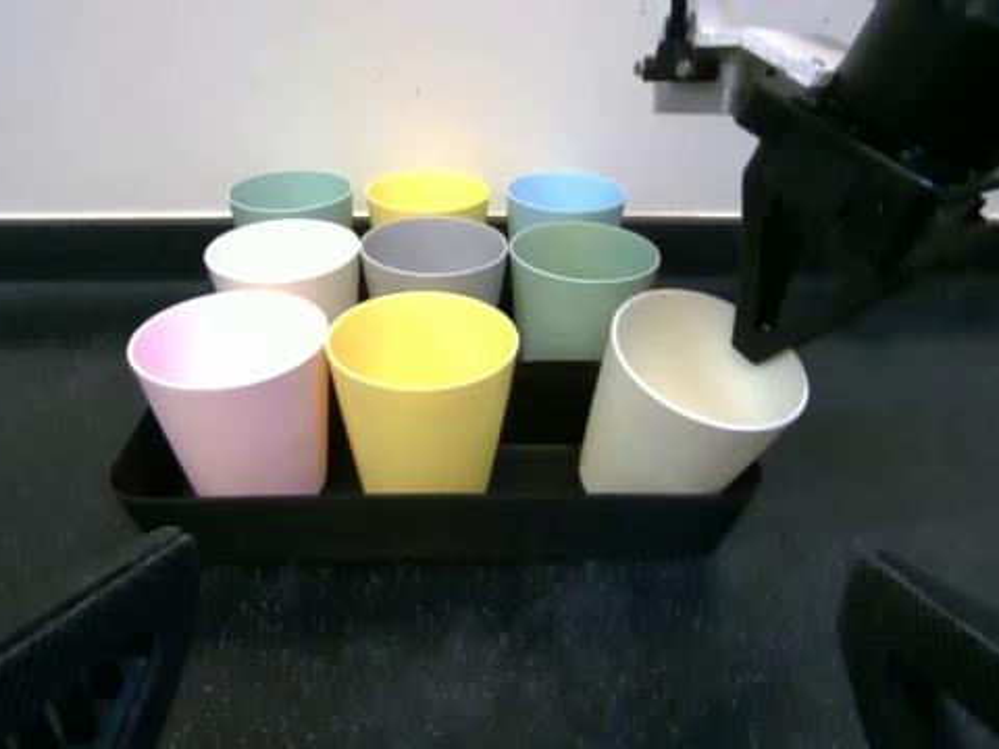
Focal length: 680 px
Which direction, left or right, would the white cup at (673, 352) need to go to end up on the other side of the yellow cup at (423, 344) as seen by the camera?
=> left
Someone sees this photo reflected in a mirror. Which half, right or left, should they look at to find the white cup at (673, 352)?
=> left
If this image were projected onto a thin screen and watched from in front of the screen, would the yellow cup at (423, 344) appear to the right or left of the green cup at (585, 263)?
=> left
